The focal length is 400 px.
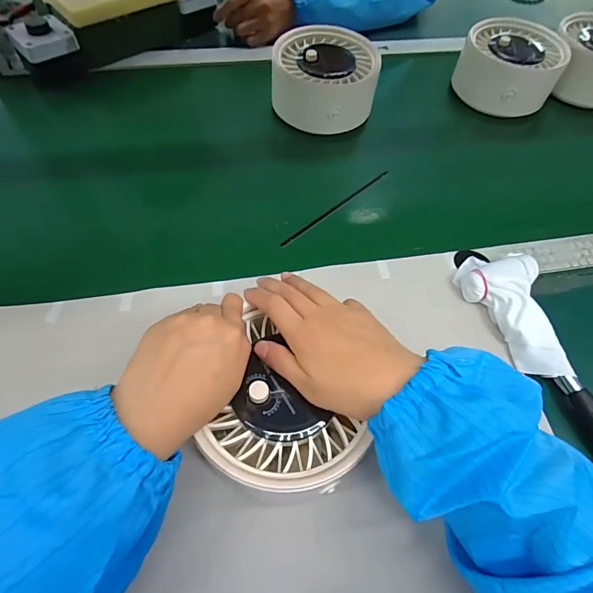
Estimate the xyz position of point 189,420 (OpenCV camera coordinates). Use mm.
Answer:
(-61, 70, 225)

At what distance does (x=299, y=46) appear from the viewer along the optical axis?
1.777ft

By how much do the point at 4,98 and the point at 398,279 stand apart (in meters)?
0.634

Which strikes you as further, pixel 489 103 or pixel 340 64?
pixel 489 103

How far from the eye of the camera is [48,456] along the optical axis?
191 mm

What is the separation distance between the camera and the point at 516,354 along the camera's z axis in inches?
14.51

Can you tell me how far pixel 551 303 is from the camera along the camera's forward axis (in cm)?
42.2

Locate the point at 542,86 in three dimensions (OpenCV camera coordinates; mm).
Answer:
(346, -296, 558)

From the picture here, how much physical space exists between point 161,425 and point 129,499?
0.119ft

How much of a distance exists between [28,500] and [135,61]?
0.613 m

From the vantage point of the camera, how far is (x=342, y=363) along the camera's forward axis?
24.9 cm

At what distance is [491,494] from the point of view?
0.637 feet

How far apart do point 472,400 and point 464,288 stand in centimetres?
22.2

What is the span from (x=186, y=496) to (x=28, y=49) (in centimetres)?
59.0

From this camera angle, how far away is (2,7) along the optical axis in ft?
2.099

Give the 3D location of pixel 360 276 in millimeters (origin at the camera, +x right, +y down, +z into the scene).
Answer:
(68, -21, 417)

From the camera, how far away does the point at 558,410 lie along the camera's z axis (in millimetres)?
356

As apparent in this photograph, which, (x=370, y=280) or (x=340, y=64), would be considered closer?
(x=370, y=280)

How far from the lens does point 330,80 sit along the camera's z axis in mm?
500

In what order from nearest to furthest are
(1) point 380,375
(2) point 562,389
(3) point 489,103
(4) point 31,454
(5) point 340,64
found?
(4) point 31,454
(1) point 380,375
(2) point 562,389
(5) point 340,64
(3) point 489,103

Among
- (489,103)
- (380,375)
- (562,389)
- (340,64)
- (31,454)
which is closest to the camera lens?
(31,454)

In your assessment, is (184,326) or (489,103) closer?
(184,326)

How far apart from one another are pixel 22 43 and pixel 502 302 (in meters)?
0.666
